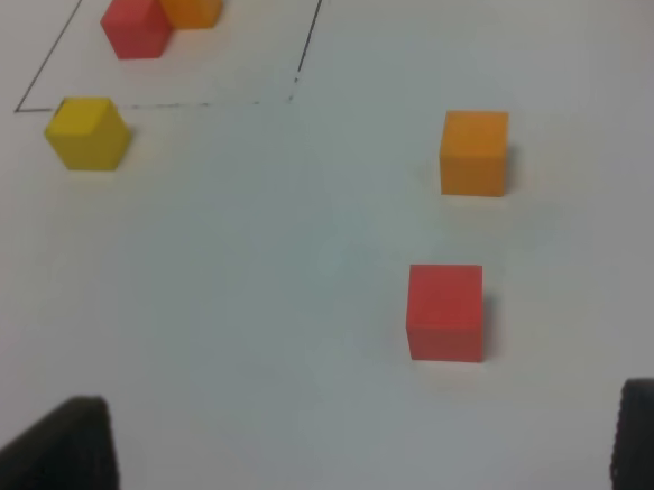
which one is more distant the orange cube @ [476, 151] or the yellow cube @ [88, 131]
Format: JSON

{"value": "yellow cube"}

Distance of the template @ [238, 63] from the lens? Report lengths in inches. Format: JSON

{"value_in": 23.2}

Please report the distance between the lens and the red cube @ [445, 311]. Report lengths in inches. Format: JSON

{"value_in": 14.4}

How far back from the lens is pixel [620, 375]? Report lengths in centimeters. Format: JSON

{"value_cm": 36.7}

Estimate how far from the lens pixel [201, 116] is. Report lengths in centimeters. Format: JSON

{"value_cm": 55.6}

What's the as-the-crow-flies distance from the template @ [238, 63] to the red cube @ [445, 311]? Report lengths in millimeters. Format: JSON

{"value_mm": 327}

